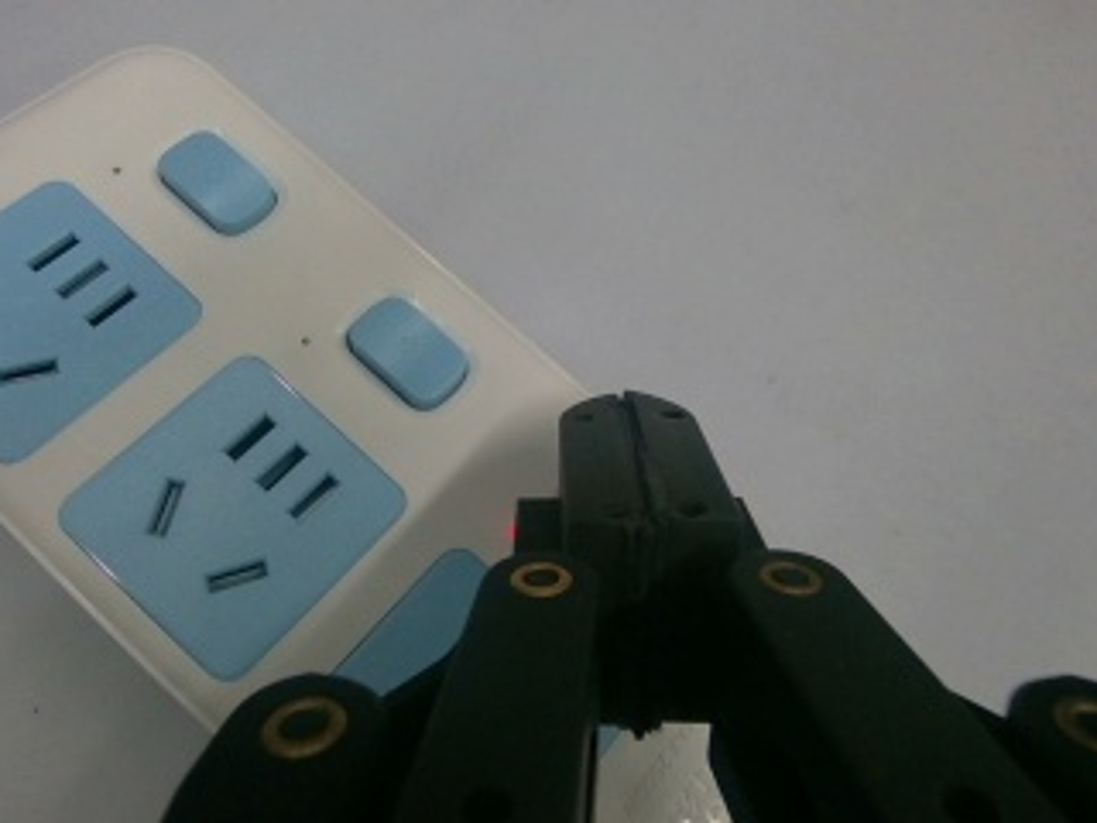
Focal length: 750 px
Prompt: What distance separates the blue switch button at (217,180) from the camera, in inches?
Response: approximately 4.6 inches

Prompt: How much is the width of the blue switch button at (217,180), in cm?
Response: approximately 1.2 centimetres

